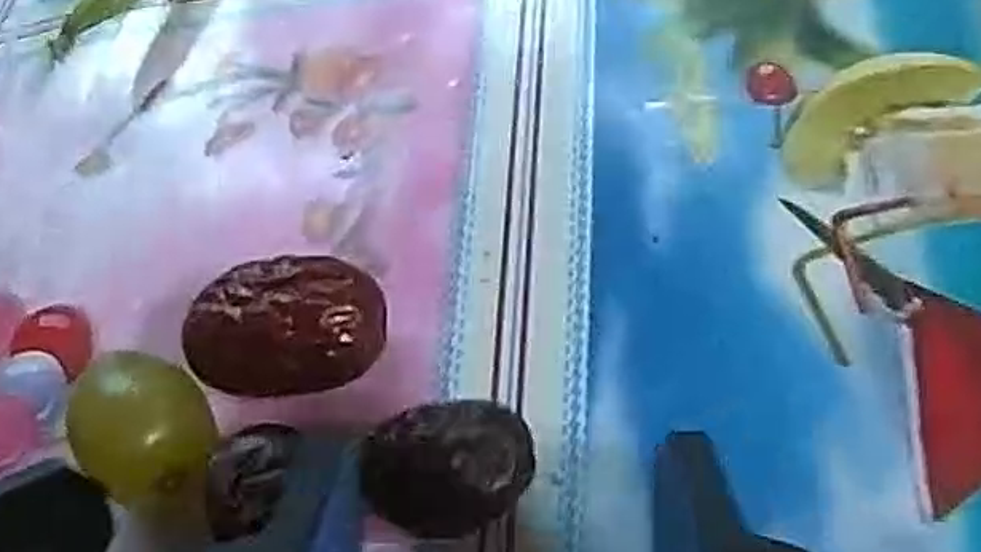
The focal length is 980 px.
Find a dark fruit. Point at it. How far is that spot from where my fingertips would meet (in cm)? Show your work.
Where the fingertips would meet: at (509, 489), depth ≈ 12.9 cm
Dark fruit: at (453, 466), depth ≈ 11.6 cm
Forward = object depth - fingertip depth = 11.6 - 12.9 = -1.3 cm
Right of the fingertips ≈ -0.7 cm
Down from the fingertips ≈ -0.7 cm
Total distance = √(forward² + right² + down²) = √((-1.3)² + (-0.7)² + (-0.7)²) = 1.6 cm
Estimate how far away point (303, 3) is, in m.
0.191
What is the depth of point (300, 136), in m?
0.171
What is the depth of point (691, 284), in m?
0.135
